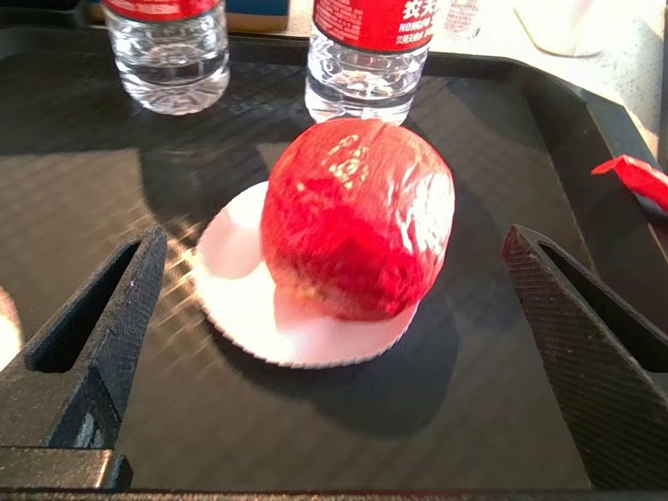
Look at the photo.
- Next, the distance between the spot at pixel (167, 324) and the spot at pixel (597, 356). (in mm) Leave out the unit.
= 162
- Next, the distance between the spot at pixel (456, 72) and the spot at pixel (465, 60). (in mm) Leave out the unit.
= 9
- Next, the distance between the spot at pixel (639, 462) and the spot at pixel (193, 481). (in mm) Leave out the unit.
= 141
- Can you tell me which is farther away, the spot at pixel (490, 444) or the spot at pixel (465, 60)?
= spot at pixel (465, 60)
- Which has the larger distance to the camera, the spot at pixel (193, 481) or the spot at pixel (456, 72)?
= spot at pixel (456, 72)
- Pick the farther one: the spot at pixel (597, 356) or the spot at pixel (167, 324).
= spot at pixel (167, 324)
